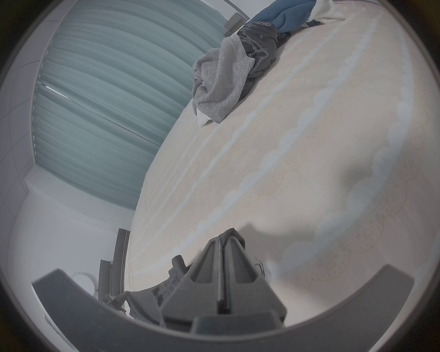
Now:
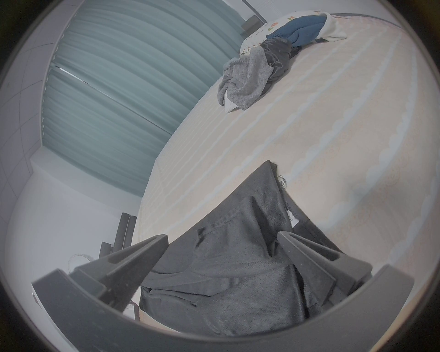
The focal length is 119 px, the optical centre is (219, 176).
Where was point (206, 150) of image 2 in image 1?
[177, 179]
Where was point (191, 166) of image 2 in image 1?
[164, 197]
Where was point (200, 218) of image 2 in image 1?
[167, 276]
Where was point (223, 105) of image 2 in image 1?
[196, 117]
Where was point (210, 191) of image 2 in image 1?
[175, 244]
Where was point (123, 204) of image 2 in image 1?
[119, 220]
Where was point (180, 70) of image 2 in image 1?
[164, 79]
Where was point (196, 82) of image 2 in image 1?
[182, 90]
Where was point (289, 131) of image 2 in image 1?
[284, 169]
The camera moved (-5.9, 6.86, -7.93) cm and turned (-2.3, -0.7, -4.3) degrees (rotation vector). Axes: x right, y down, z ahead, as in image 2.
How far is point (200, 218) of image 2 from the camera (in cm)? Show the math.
Match in image 1: (167, 276)
Lens distortion: too large to triangulate
Depth ≈ 24.5 cm
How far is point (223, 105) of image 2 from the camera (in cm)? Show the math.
Match in image 1: (196, 117)
Lens distortion: too large to triangulate
Depth ≈ 43.8 cm
